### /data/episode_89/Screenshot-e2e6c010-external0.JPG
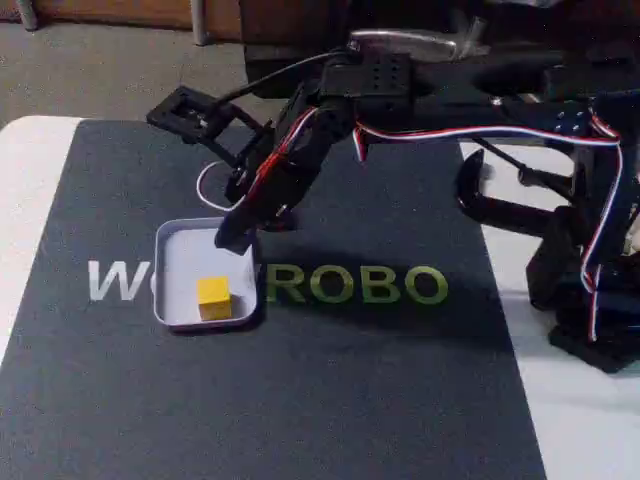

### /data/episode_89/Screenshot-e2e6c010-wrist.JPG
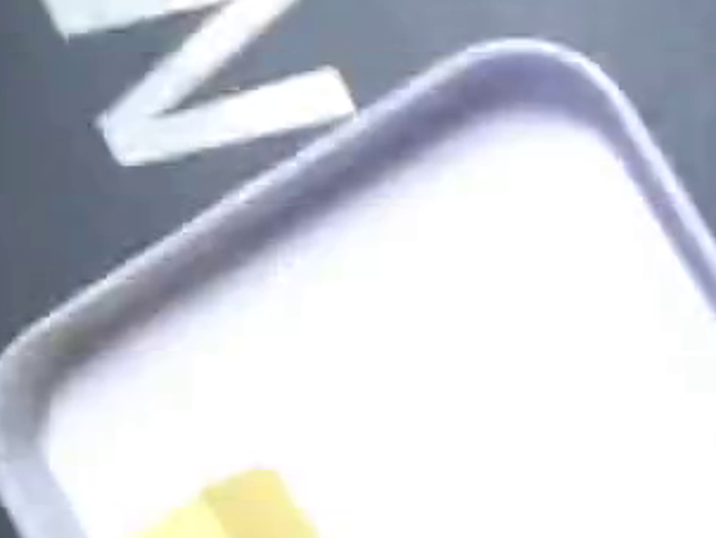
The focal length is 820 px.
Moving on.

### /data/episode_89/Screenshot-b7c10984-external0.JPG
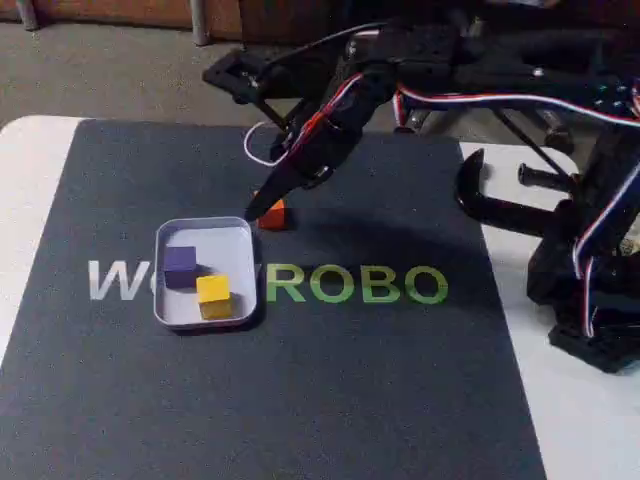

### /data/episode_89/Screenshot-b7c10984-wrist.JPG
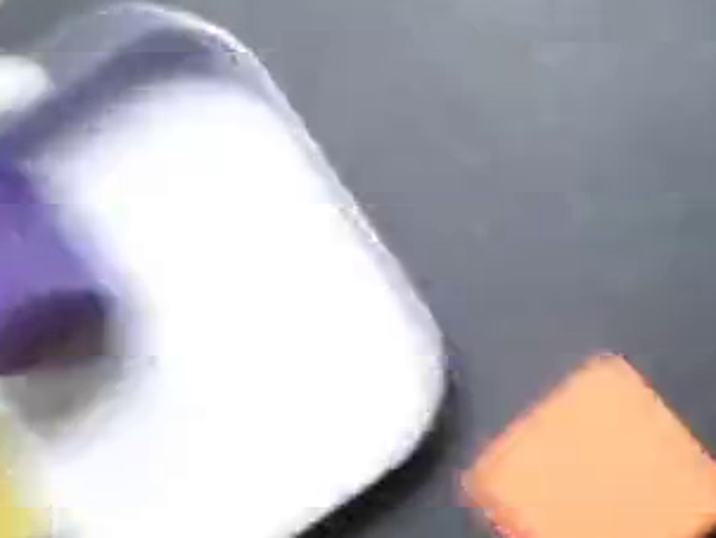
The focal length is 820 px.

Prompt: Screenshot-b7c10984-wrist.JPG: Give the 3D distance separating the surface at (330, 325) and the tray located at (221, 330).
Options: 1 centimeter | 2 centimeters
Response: 2 centimeters

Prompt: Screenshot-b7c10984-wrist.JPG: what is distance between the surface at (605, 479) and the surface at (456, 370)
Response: 4 centimeters

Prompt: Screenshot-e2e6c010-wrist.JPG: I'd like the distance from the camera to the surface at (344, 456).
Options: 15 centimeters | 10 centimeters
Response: 15 centimeters

